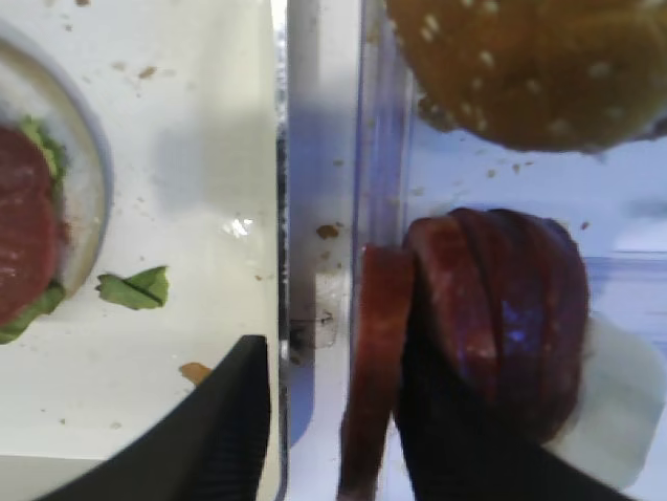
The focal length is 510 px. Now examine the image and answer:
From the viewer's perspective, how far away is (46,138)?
136mm

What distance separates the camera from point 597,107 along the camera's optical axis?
0.244 feet

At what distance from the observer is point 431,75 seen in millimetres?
97

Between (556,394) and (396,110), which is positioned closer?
(556,394)

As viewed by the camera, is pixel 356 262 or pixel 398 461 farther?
pixel 398 461

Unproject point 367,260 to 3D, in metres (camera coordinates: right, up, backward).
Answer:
(0.008, -0.002, -0.118)

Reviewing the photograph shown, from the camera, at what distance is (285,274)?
5.44 inches

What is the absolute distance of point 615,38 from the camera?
0.07 meters

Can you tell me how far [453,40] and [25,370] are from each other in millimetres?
177

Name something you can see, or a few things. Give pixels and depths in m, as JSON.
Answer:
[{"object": "sesame bun", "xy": [542, 62], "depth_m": 0.074}]

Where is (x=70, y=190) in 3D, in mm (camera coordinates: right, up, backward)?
(-73, 17, -143)

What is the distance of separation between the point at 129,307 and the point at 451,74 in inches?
5.06

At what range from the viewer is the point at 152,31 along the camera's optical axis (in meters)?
0.14

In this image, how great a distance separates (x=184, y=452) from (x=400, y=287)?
5.4 centimetres

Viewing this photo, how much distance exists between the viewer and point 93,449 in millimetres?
192

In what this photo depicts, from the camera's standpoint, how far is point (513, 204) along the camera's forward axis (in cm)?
15.6

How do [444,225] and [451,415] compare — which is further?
[444,225]

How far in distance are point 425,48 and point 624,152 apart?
0.293 feet
